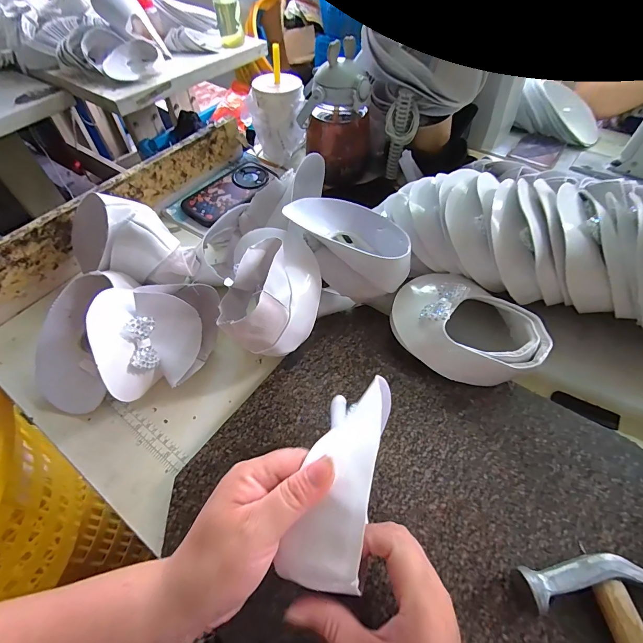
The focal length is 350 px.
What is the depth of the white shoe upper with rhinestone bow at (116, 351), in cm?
39.1
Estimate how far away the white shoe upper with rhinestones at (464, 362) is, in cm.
40.3
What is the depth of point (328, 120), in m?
0.548
